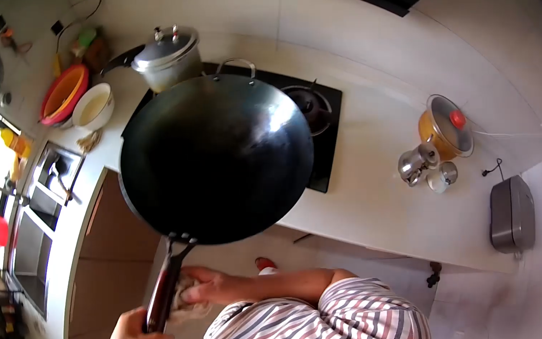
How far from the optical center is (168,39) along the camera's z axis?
1.750 ft

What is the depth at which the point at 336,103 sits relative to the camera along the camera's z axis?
734 millimetres

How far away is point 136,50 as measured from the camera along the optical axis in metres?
0.522

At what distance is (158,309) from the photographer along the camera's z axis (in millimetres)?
226

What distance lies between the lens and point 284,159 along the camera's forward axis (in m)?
0.459

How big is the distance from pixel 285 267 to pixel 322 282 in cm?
107.6

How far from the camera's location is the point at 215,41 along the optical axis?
794 millimetres

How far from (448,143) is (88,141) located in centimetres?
130.2

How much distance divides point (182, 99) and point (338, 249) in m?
1.242

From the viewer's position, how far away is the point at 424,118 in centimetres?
65.2

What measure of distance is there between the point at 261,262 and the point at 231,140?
1.022m

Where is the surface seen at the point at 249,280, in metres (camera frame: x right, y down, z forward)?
(-0.033, 0.176, 0.320)

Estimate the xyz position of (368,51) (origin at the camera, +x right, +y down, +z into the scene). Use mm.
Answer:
(380, -466, 710)

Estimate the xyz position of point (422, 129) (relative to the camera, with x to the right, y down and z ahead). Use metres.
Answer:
(0.559, -0.160, 0.670)

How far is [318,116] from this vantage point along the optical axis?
679 millimetres

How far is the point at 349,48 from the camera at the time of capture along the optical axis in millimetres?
718
